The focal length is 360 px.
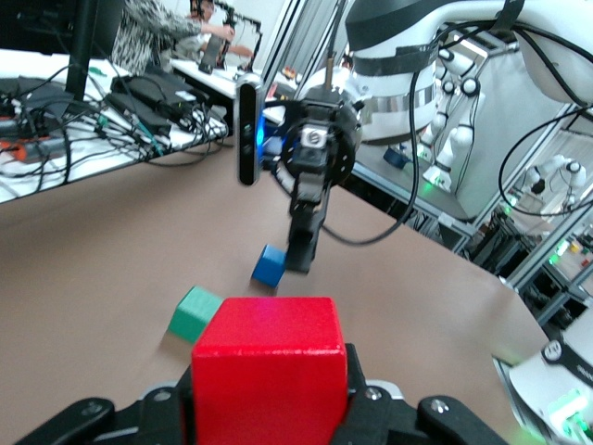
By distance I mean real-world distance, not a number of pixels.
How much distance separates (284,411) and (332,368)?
0.020 m

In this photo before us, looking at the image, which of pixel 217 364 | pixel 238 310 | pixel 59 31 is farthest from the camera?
pixel 59 31

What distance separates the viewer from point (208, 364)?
0.112 meters

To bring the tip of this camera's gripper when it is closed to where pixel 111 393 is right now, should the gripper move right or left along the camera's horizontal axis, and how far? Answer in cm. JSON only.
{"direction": "left", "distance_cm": 18.9}

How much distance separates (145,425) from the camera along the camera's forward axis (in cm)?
9.6

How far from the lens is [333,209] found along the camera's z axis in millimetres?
1187

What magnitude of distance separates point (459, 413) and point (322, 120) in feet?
1.246

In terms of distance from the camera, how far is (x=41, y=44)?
0.826m

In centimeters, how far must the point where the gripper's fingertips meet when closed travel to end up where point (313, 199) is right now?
31.8

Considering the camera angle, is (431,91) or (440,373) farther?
(440,373)

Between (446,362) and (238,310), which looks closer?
(238,310)

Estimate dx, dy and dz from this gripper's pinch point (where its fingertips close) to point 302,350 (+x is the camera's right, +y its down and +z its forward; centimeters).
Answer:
(1.1, -2.3, -5.1)

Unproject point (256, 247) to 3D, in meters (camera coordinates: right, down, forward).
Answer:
(-0.092, 0.043, 0.763)

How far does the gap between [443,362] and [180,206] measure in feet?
2.074

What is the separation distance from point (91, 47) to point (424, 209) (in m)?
1.745

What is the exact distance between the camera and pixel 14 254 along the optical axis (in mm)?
470

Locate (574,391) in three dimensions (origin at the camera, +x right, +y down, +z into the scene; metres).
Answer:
(0.517, 0.310, 0.670)

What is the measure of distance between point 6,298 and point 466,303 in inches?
41.19

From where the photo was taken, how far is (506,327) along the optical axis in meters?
1.024

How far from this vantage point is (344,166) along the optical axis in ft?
1.541

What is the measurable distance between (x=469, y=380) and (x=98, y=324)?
0.672 metres

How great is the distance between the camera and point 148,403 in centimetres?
11.1

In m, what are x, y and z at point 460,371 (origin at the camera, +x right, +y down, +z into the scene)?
(0.326, 0.294, 0.723)

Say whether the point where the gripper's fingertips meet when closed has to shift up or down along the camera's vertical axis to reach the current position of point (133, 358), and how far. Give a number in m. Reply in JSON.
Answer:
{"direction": "down", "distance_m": 0.094}

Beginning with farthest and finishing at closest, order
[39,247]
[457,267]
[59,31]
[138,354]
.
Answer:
[457,267]
[59,31]
[39,247]
[138,354]

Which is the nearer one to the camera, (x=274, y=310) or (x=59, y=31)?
(x=274, y=310)

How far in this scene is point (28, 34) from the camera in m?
0.785
